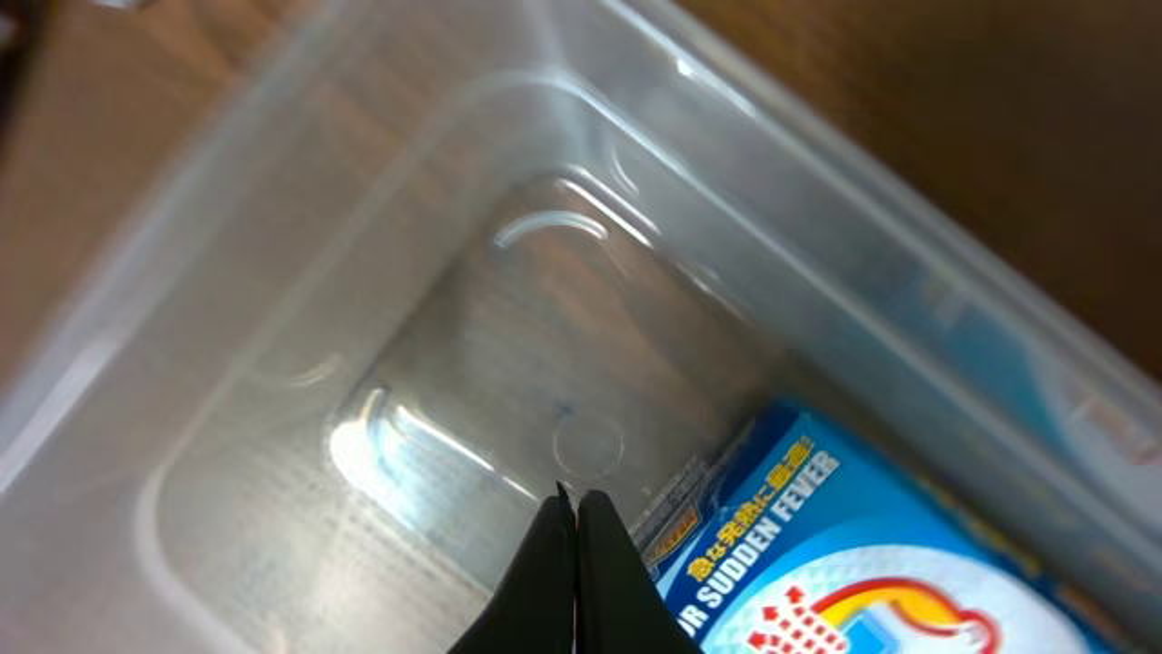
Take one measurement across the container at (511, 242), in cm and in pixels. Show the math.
Real span ≈ 30.6 cm
Edge pixels: (57, 326), (1077, 326)
Span in the image = 1077 − 57 = 1020 px
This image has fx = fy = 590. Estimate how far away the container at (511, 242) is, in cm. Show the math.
Distance from the camera = focal length × real span / span in the image = 590 × 30.6 / 1020 = 17.7 cm
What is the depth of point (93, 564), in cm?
18.1
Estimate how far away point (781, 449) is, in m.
0.151
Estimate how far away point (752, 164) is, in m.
0.172
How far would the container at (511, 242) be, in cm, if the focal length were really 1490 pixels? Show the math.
Distance from the camera = focal length × real span / span in the image = 1490 × 30.6 / 1020 = 44.7 cm
